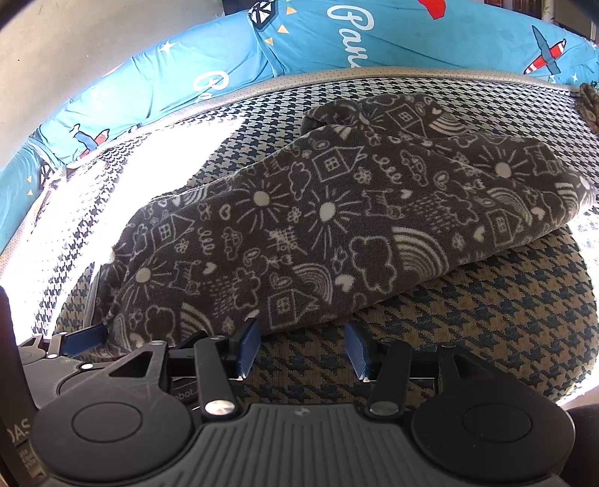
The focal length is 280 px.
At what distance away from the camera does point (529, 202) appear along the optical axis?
0.574 feet

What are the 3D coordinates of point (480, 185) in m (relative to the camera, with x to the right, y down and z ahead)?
(0.152, -0.063, 0.195)

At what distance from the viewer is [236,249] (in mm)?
239

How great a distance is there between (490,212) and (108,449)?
24.3 centimetres

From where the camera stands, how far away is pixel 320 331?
0.675 ft

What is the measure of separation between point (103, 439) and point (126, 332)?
190mm

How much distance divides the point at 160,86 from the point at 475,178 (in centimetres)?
58.7

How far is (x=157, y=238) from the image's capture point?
256mm

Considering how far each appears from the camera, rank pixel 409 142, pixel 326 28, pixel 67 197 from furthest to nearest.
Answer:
1. pixel 67 197
2. pixel 326 28
3. pixel 409 142

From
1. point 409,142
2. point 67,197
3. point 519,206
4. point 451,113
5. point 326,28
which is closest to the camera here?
point 519,206

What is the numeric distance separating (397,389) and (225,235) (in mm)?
214

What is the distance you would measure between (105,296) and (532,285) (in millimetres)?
398

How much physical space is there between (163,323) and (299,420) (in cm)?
18.2

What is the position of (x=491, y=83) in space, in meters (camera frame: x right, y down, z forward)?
(0.367, -0.340, 0.361)

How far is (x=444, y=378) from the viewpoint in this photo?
0.217 ft

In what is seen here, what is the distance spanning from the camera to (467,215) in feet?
0.588

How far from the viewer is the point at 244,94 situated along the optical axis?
44.5cm

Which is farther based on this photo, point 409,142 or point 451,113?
point 451,113

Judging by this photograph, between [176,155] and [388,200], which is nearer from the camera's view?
[388,200]

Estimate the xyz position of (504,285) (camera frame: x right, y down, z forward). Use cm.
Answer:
(16.9, 2.1, 18.6)

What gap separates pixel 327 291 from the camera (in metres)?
0.203

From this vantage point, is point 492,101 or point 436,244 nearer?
point 436,244

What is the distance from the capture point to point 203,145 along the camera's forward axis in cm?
39.1
